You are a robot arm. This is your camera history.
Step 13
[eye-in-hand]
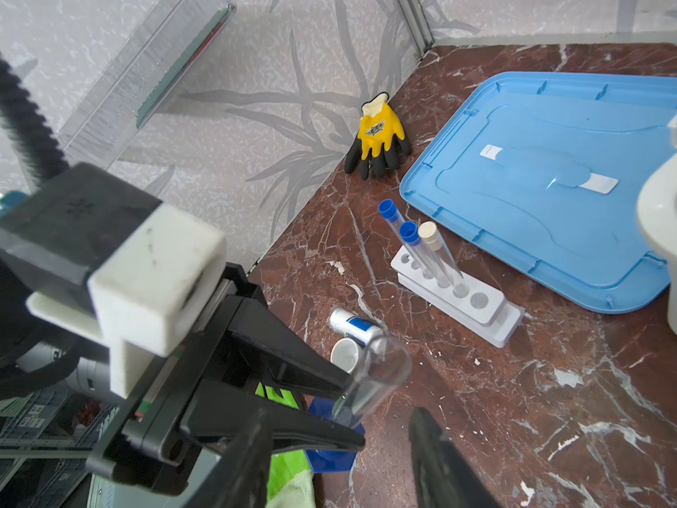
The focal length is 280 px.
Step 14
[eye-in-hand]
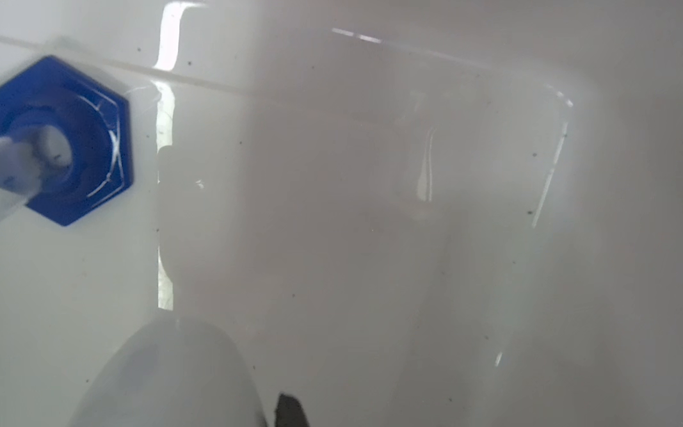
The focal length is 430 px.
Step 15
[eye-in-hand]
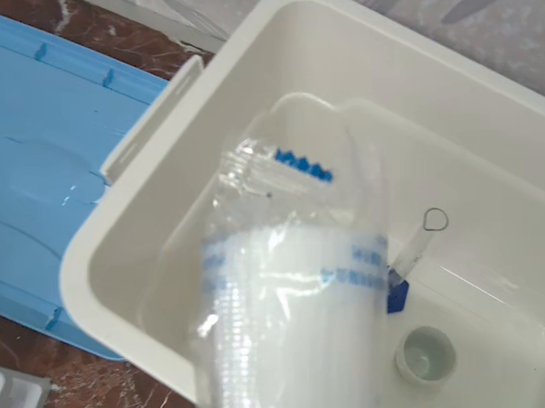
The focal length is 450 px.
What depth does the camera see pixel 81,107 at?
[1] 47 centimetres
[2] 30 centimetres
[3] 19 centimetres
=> 1
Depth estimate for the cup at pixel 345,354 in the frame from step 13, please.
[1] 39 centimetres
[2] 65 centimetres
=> 1
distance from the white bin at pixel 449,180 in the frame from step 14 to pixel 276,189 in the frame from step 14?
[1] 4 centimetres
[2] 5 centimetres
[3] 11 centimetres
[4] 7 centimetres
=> 2
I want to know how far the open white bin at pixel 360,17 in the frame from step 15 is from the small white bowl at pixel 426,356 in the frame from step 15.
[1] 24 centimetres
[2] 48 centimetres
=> 1
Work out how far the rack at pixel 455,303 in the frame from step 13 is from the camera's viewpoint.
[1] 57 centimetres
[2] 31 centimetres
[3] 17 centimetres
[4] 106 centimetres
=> 2
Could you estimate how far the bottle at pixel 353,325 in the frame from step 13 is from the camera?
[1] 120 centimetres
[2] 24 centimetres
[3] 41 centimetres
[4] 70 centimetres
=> 3
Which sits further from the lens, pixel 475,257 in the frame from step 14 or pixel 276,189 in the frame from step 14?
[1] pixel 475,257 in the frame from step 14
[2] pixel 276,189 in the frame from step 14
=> 1
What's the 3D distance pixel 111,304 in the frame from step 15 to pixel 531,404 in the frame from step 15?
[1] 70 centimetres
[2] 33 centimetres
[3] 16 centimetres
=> 2
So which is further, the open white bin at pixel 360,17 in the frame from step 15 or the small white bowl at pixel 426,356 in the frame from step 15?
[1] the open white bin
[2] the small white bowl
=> 2
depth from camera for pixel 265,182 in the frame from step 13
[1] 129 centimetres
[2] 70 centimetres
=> 2
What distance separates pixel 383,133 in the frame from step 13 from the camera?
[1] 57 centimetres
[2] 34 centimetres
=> 1
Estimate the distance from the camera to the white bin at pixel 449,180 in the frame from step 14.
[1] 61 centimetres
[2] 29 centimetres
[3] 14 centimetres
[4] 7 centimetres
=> 3
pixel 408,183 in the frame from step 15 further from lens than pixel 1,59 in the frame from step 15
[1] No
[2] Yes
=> 1
